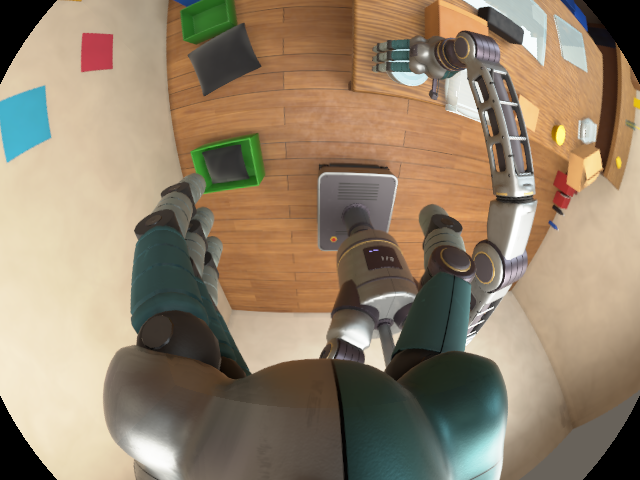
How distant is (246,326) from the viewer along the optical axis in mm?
2435

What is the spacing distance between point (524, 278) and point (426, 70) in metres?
3.934

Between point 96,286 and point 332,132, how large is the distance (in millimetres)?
1752

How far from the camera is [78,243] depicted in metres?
0.548

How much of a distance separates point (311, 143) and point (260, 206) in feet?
2.198

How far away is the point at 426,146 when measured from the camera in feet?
4.673

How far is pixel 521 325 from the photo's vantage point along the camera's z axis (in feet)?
6.984

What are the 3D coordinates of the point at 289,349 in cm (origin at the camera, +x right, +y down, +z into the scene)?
(-34.9, 125.2, 221.9)

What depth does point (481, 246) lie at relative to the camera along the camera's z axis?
354mm

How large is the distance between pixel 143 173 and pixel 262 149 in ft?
2.879

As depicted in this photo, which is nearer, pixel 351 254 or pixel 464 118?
pixel 351 254

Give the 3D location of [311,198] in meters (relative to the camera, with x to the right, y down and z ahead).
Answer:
(-0.068, -0.333, 1.700)

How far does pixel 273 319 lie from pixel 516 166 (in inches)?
107.43

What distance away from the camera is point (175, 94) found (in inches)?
43.31

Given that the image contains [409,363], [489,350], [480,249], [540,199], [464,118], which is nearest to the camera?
[409,363]

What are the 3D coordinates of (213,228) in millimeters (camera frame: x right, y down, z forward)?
(-1001, -108, 1847)

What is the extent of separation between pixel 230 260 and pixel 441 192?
2146 millimetres

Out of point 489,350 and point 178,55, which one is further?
point 489,350

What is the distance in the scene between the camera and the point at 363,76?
0.597m

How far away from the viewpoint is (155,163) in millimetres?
1137

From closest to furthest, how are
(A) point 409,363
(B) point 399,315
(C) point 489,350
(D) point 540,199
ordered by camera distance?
1. (A) point 409,363
2. (B) point 399,315
3. (D) point 540,199
4. (C) point 489,350

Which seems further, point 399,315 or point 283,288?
point 283,288

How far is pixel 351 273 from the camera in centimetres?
87.9
